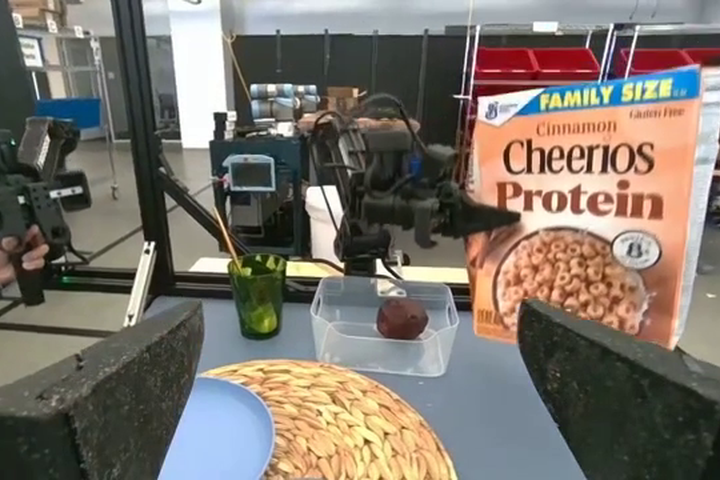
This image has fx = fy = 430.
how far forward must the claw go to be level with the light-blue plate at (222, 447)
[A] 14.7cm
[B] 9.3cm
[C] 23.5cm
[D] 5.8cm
C
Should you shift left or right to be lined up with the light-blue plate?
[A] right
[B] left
B
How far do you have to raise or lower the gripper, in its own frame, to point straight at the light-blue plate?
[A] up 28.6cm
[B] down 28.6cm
B
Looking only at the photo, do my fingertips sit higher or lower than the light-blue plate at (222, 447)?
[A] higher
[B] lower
A
